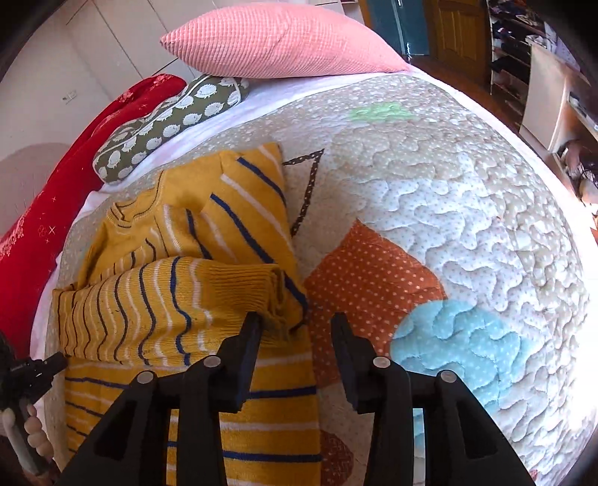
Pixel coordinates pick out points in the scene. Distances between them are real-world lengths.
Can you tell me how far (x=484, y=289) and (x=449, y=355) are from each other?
0.047m

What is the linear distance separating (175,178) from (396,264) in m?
0.249

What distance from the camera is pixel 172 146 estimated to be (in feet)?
1.245

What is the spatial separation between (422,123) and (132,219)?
1.217 ft

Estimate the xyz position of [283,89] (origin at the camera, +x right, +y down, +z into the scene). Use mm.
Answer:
(-21, -325, 359)

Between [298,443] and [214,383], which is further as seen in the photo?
[298,443]

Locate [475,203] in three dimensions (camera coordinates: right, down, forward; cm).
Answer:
(13.4, -3.9, 12.7)

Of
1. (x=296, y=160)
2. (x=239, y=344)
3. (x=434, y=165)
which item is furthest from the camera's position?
(x=296, y=160)

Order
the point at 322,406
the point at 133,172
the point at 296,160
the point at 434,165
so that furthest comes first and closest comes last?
the point at 133,172
the point at 296,160
the point at 434,165
the point at 322,406

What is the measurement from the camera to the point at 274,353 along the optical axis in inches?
5.13

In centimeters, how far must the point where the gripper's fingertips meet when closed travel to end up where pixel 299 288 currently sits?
2.4

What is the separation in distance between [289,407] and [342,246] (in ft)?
0.355

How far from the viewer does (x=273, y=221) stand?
6.45 inches

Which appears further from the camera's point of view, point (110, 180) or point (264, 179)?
point (110, 180)

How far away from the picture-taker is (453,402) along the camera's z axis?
4.7 cm

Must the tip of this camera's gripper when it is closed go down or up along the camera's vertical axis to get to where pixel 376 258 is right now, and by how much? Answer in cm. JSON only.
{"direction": "up", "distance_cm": 3.5}

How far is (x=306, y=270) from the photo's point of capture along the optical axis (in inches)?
6.18

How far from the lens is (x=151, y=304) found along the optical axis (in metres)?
0.151

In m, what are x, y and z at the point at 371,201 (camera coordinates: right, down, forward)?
(0.057, -0.041, 0.160)

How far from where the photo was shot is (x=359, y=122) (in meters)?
0.208

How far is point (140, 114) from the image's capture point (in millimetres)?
586

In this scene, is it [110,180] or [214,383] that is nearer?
[214,383]

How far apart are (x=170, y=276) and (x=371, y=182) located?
0.545ft

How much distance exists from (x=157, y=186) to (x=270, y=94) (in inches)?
11.32

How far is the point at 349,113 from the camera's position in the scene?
229mm

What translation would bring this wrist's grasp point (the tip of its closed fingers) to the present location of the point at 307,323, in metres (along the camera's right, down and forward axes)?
(0.007, 0.005, 0.010)

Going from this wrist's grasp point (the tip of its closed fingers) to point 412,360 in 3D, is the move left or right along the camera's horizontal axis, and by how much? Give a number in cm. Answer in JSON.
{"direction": "right", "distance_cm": 6.3}
